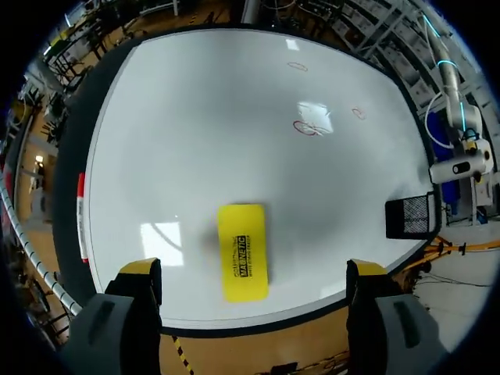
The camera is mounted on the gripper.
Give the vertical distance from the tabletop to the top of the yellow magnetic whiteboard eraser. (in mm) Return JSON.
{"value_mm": 27}
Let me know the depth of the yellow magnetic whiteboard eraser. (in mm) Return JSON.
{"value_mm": 164}
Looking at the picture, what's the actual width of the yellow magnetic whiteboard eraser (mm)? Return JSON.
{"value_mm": 46}
